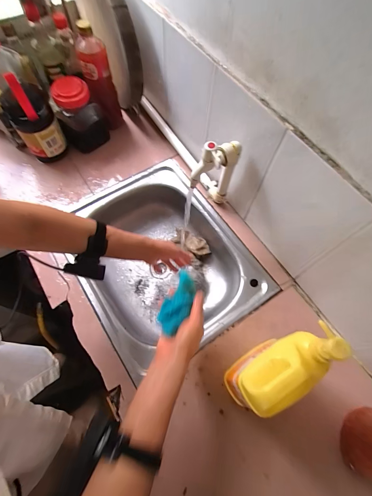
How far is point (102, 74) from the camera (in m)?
0.685
